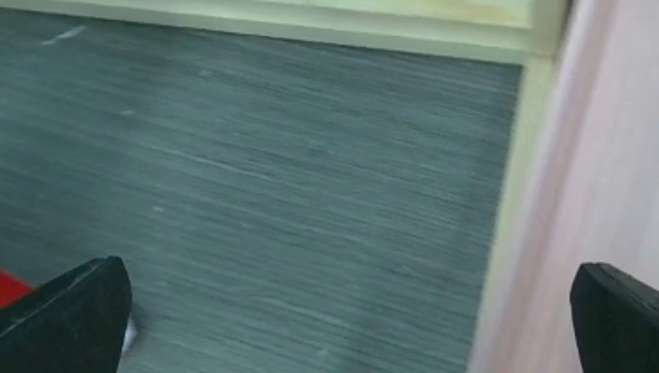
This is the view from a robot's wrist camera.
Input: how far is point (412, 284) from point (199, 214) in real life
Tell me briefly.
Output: Best guess: 10.3 centimeters.
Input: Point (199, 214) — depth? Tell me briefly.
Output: Around 35.6 centimeters.
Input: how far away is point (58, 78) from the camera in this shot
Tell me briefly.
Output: It's roughly 39.7 centimeters from the lens.
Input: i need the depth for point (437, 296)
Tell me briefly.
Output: It's about 32.2 centimeters away.
